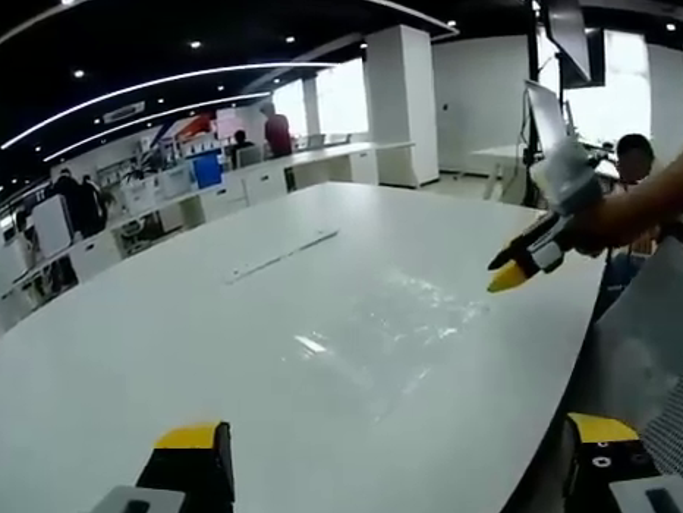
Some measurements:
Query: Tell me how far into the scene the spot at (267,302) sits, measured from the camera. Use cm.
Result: 50.9 centimeters.
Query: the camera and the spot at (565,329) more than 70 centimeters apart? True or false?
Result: False.
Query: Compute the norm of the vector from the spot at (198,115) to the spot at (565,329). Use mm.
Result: About 7734 millimeters.
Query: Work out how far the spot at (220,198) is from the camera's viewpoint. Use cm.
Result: About 257.8 centimeters from the camera.
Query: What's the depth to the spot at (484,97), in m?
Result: 4.274 meters.
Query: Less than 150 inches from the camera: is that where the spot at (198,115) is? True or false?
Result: False.
